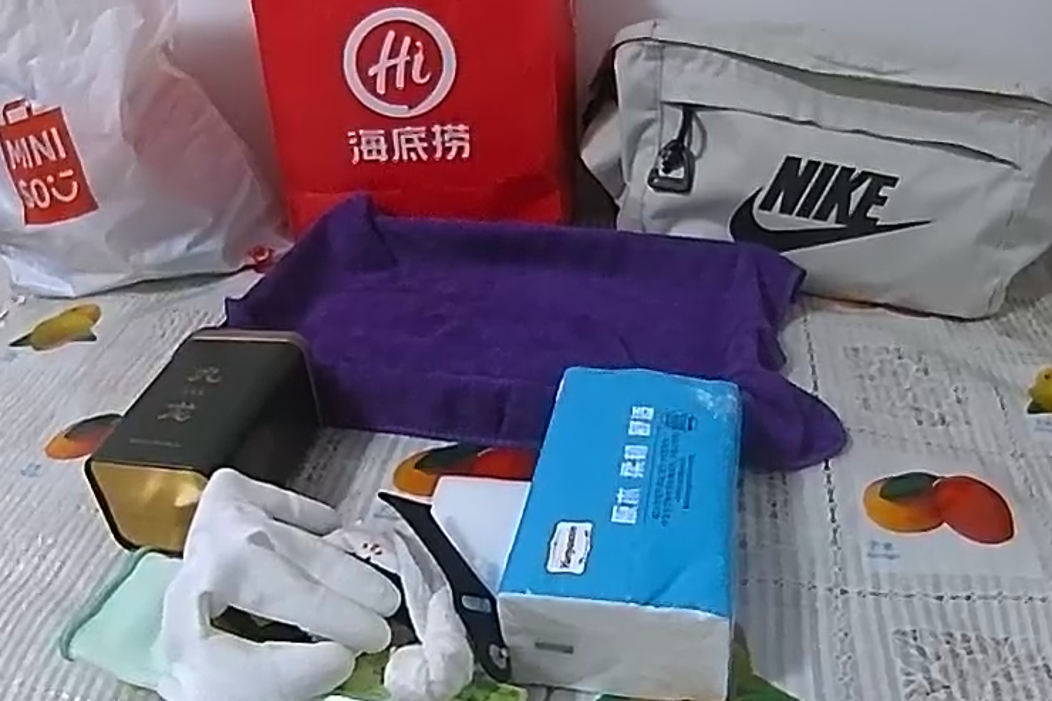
quick depth q: does the purple towel seen at (438, 326) need to go farther from the cam or closer to the cam to get to the tissue pack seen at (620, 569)?
A. closer B. farther
-> A
Horizontal direction for moving the purple towel seen at (438, 326) to the tissue pack? (left/right)
A. right B. left
-> A
The Miniso bag seen at (114, 178) is where the purple towel seen at (438, 326) has to end up. Which way does it move, left or right?
A. left B. right
-> A
Locate the tissue pack first; is the grey Nike bag seen at (911, 184) on its left or right side in the image?
A. right B. left
-> A
To get to the grey Nike bag seen at (911, 184), which way along the depth axis does the tissue pack move, closer to the camera or farther from it?
A. closer B. farther
-> B
right or left: where does the red paper bag seen at (414, 30) have to go to get to the grey Nike bag seen at (911, 184)?
A. right B. left
-> A
